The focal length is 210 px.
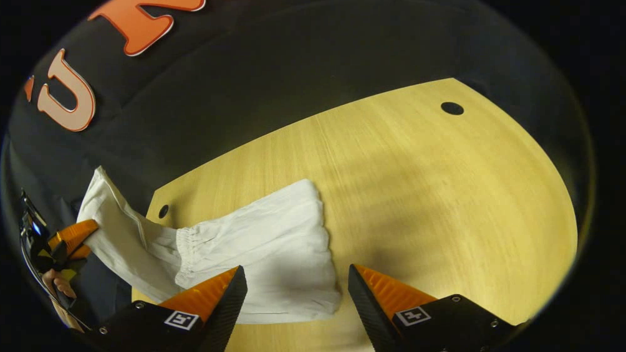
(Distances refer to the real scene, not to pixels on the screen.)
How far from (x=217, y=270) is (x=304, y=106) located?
1.503 feet

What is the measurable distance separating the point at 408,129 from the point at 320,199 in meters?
0.256

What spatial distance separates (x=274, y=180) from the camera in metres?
0.426

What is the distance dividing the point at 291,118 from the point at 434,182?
1.261 ft

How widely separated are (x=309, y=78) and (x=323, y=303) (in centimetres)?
48.6

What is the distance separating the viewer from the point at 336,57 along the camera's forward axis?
0.375 metres

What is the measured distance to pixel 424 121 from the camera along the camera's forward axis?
0.387 metres

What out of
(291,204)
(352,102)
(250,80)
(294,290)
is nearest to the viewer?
(294,290)

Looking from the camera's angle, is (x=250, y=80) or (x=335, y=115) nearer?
(x=250, y=80)

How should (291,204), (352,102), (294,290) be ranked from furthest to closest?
(352,102)
(291,204)
(294,290)

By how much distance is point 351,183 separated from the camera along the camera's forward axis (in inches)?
13.77

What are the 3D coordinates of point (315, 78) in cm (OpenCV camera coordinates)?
(1.2, -26.0, 41.8)

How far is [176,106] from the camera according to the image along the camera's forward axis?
14.89 inches

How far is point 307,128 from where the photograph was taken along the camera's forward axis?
511 mm

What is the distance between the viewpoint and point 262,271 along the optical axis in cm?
24.5

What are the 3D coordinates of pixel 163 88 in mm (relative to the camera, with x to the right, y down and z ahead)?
(-337, -241, 322)

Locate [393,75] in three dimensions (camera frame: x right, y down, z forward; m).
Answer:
(0.221, -0.302, 0.439)

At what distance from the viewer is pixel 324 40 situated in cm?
33.3

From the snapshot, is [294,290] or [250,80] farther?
[250,80]

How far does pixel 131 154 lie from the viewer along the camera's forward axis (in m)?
0.435

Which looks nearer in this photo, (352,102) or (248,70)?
(248,70)

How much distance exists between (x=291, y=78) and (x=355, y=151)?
235mm

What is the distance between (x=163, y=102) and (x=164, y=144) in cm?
16.2
